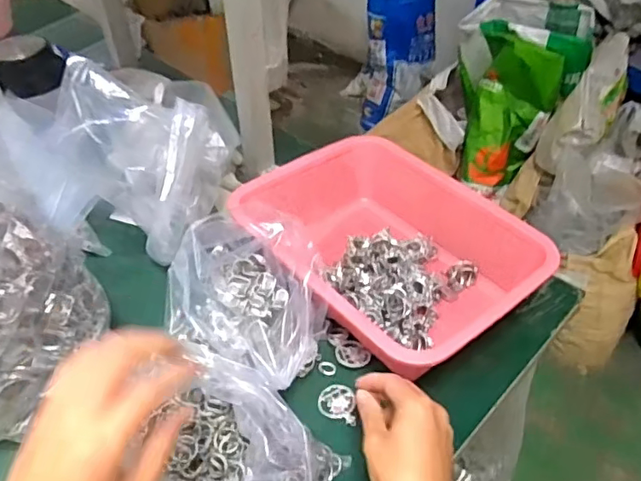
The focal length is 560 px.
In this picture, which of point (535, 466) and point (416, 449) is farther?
point (535, 466)

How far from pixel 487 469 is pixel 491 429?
7.5 centimetres

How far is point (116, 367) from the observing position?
0.991ft

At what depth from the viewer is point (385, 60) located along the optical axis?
201.9cm

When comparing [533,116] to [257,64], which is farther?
[533,116]

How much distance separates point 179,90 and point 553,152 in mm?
870

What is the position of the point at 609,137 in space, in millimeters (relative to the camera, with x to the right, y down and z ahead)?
(763, -270, 1444)

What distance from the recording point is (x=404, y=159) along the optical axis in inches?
26.48

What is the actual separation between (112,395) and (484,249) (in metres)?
0.439

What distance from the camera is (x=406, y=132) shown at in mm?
1565

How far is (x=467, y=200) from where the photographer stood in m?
0.625

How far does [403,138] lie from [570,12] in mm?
517

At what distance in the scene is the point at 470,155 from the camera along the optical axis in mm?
1513

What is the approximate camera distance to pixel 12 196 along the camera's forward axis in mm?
473

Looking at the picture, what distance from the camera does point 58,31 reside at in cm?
102.2

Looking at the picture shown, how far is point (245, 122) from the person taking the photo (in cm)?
72.3

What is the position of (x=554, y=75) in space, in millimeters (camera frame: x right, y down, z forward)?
(561, -393, 1330)

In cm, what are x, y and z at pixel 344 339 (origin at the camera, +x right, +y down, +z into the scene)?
(2.5, 10.0, 55.8)

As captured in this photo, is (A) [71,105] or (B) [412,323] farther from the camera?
(A) [71,105]

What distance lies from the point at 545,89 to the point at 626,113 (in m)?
0.234

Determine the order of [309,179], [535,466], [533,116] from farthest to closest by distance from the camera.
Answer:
[533,116] > [535,466] > [309,179]

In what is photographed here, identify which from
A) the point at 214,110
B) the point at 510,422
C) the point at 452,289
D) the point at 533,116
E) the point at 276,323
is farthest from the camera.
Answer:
the point at 533,116

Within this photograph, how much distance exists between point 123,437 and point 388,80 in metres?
1.948
